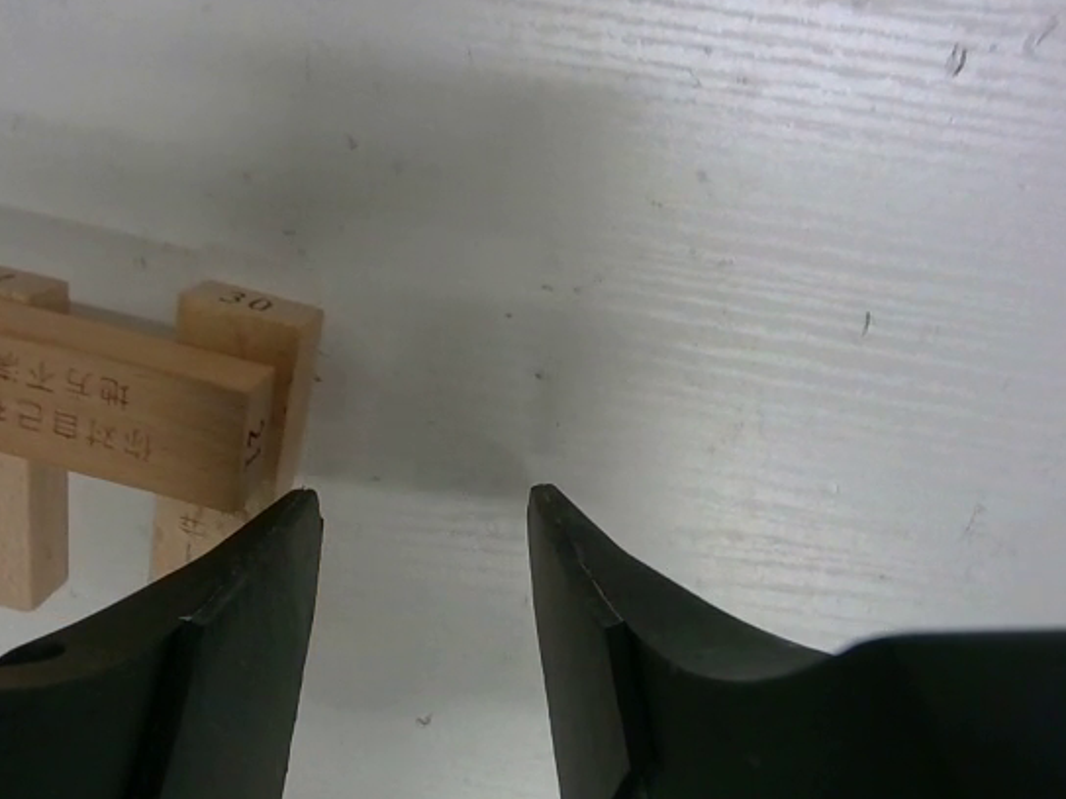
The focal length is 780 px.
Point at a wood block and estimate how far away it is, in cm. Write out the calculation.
Position in the image: (75, 392)
Edges: (39, 460), (76, 316)
Apparent span = √((76 - 39)² + (460 - 316)²) = 149 px
Actual span ≈ 2.7 cm
Distance from the camera = focal length × actual span / apparent span = 780 × 2.7 / 149 = 14.1 cm
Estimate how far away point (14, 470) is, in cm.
15.9
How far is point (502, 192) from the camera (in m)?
0.14
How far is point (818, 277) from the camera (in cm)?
13.9
